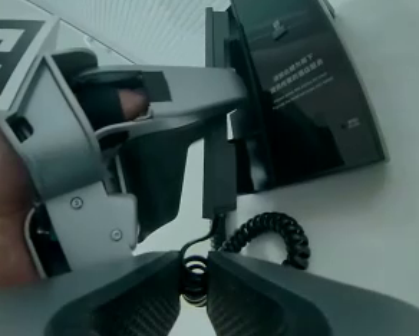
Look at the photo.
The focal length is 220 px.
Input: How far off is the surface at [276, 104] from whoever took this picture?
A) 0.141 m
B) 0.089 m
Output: A
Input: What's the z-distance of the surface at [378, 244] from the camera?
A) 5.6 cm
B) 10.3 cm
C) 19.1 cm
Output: B
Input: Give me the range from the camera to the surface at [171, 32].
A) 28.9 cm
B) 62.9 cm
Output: B
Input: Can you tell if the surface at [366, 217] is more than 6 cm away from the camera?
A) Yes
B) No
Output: A
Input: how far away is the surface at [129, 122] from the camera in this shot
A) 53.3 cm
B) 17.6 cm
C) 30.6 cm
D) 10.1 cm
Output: D
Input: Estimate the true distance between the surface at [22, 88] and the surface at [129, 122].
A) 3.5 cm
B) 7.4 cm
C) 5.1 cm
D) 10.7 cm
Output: C
